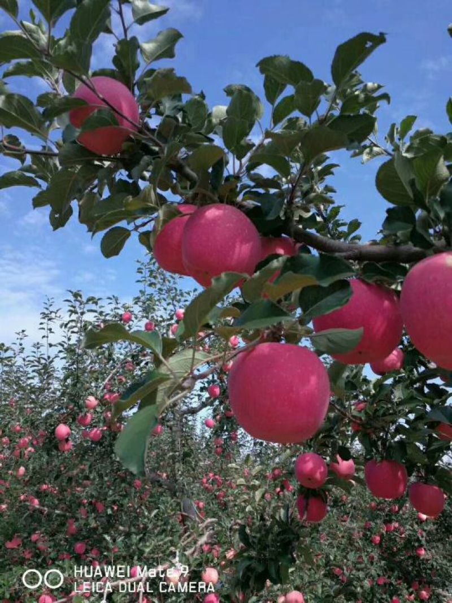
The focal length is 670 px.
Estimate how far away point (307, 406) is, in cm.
56.6
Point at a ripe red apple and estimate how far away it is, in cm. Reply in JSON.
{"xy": [279, 392], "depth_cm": 55.5}
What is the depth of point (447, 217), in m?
0.617
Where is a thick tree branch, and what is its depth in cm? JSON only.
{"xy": [361, 249], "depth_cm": 65.4}
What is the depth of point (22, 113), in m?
0.733
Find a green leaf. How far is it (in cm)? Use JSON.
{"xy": [308, 273], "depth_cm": 56.7}
